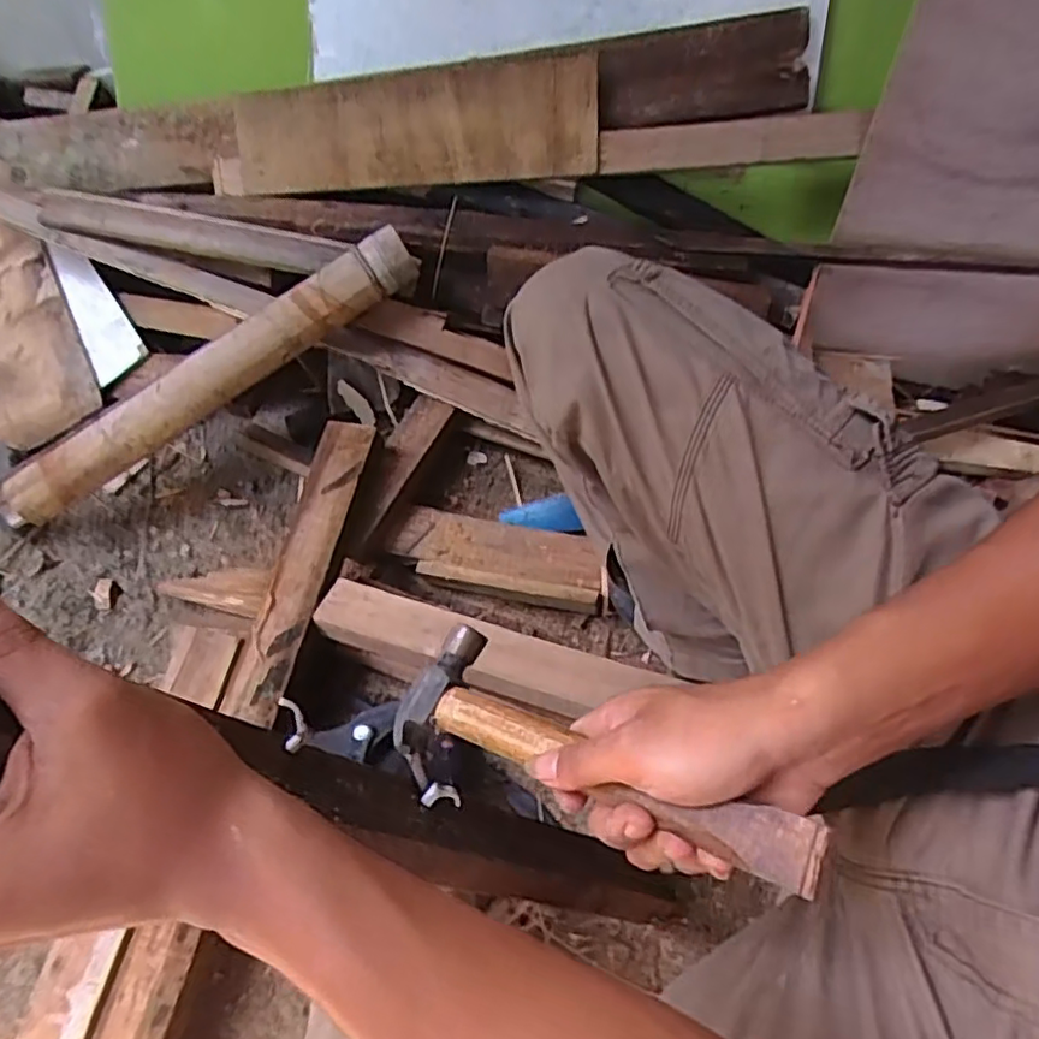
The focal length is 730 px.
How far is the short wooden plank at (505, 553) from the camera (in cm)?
84.8
